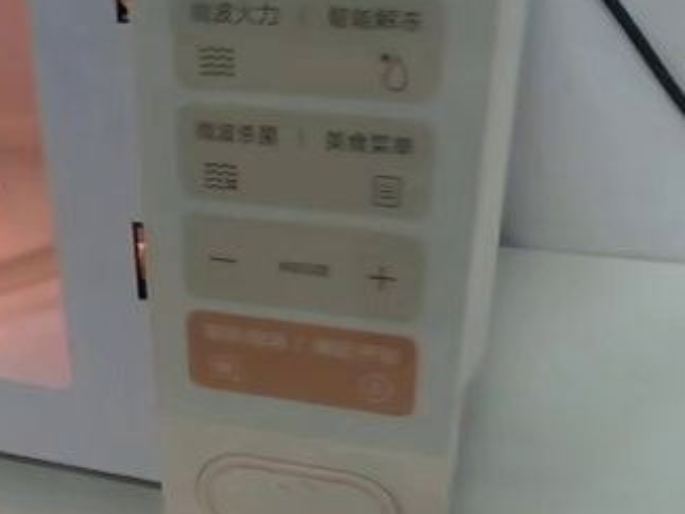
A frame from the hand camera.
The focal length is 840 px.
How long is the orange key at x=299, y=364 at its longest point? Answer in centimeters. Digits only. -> 5.9
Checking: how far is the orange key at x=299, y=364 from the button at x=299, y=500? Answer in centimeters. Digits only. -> 4.5
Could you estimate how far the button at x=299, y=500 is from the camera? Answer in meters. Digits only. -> 0.232
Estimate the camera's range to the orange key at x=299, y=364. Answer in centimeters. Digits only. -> 21.2
